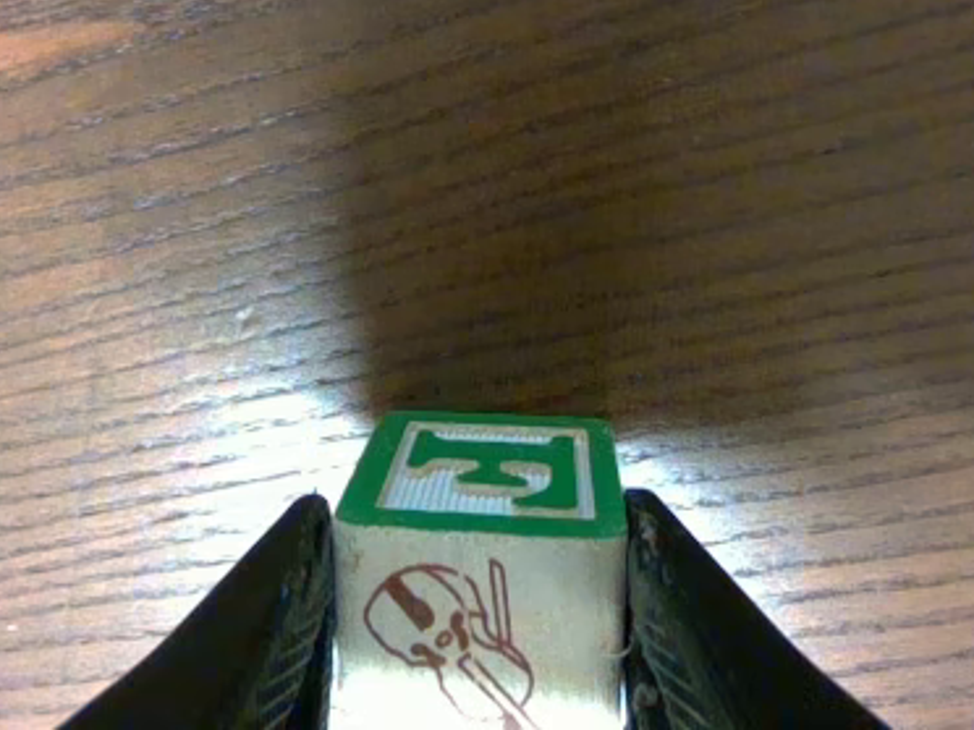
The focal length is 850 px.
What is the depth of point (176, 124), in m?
0.109
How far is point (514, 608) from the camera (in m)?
0.082
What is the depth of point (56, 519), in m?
0.123
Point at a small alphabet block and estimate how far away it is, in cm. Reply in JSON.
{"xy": [483, 506], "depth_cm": 8.7}
